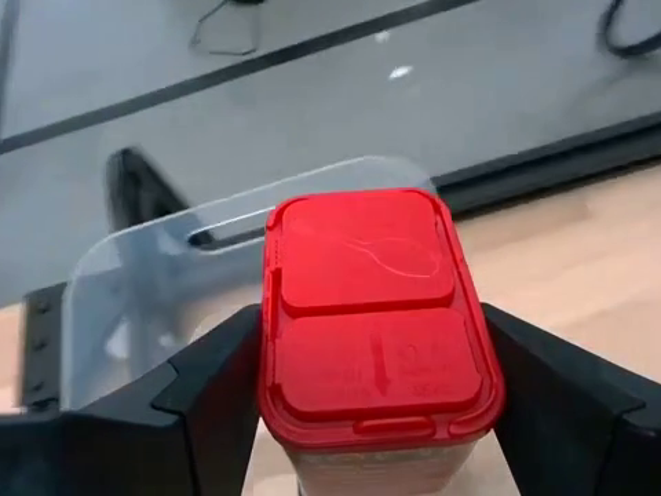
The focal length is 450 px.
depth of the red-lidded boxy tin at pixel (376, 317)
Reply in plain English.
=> The distance between the lens and the red-lidded boxy tin at pixel (376, 317) is 8.9 centimeters.
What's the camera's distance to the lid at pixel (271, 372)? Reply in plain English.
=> The picture puts the lid at pixel (271, 372) at a depth of 8.3 centimeters.
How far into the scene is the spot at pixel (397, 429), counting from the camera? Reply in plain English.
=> The picture puts the spot at pixel (397, 429) at a depth of 7.8 centimeters.
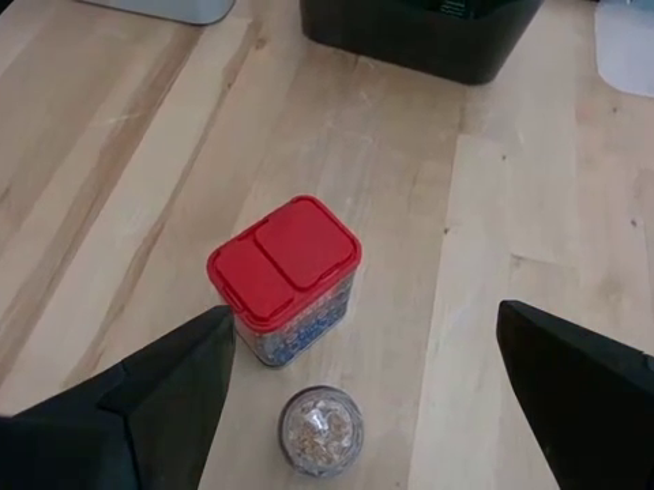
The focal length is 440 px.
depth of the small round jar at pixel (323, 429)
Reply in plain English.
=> The distance between the lens and the small round jar at pixel (323, 429) is 19.1 centimeters.
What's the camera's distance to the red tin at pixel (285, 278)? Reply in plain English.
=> The picture puts the red tin at pixel (285, 278) at a depth of 19.8 centimeters.
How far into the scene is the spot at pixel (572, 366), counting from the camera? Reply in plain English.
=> The picture puts the spot at pixel (572, 366) at a depth of 7.8 centimeters.
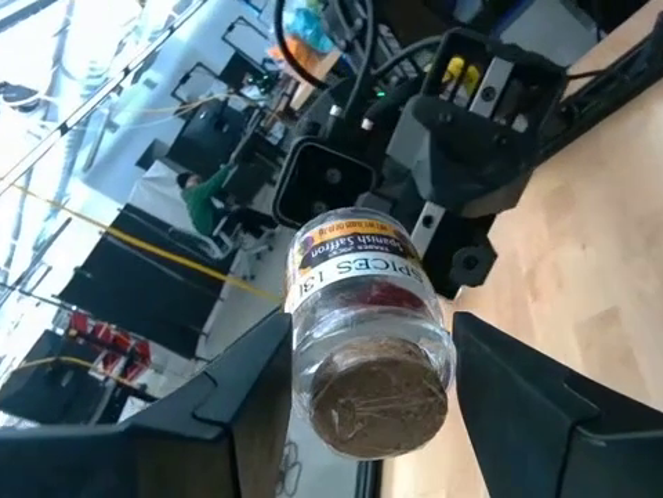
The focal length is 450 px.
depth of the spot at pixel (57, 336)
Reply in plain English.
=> The distance between the lens and the spot at pixel (57, 336) is 278.3 centimeters.
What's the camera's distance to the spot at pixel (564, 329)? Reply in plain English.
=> The picture puts the spot at pixel (564, 329) at a depth of 48.0 centimeters.
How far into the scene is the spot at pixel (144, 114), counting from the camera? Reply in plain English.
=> The picture puts the spot at pixel (144, 114) at a depth of 492.2 centimeters.
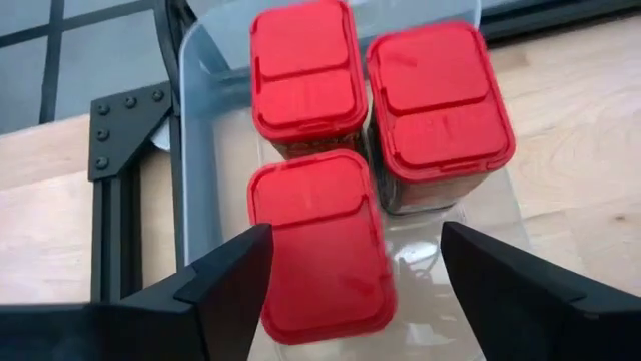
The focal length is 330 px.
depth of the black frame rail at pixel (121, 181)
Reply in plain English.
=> The distance between the lens and the black frame rail at pixel (121, 181) is 21.0 centimeters.
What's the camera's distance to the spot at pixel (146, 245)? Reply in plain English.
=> The picture puts the spot at pixel (146, 245) at a depth of 21.3 centimeters.
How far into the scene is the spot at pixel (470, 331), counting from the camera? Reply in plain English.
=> The picture puts the spot at pixel (470, 331) at a depth of 17.5 centimeters.
